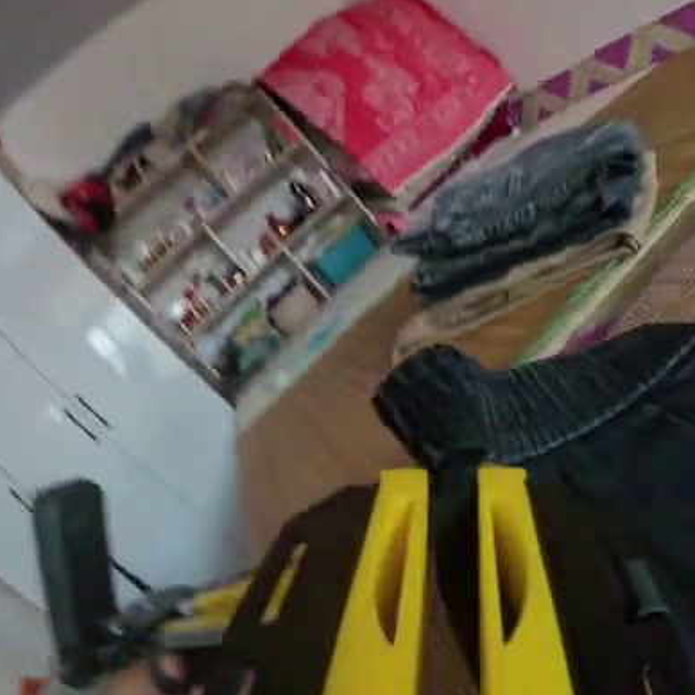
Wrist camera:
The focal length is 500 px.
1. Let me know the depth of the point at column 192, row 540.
About 2.63 meters
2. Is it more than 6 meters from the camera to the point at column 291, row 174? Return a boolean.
False
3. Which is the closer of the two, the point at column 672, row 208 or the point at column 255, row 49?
The point at column 672, row 208
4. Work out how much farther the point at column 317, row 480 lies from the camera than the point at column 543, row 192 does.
About 0.14 meters
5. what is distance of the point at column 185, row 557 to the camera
About 2.62 meters
